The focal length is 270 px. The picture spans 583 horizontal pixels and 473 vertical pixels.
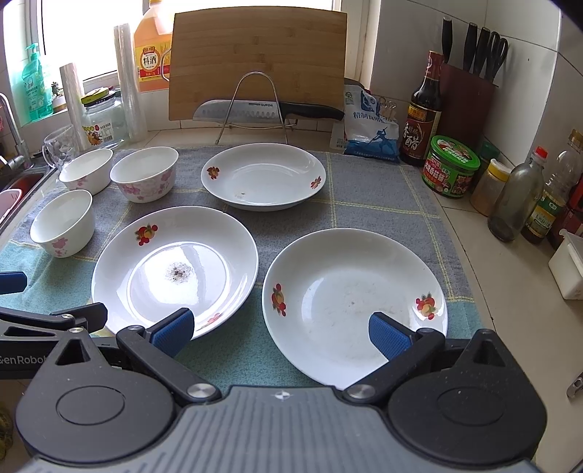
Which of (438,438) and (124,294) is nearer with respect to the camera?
(438,438)

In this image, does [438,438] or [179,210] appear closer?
[438,438]

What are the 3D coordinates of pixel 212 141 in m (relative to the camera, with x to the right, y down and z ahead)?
(-0.146, -0.227, 0.527)

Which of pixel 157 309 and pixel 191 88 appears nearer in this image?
pixel 157 309

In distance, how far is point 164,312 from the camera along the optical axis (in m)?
0.25

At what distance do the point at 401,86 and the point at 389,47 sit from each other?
96mm

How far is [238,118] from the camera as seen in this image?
1.603ft

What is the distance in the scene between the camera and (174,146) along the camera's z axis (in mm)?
516

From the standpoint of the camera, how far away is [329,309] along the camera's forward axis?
0.850 ft

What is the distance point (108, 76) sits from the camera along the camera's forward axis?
56.4cm

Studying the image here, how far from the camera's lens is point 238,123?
19.92 inches

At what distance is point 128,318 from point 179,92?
45.6 cm

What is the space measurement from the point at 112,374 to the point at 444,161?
498 mm

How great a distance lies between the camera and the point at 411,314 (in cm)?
25.1

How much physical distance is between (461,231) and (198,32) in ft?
2.00

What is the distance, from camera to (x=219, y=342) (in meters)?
0.24

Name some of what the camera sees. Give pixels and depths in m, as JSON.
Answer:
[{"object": "cleaver", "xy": [266, 109], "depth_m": 0.474}, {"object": "upright bamboo cutting board", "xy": [259, 51], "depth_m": 0.425}]

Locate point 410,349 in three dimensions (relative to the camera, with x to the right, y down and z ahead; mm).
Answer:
(40, 31, 74)
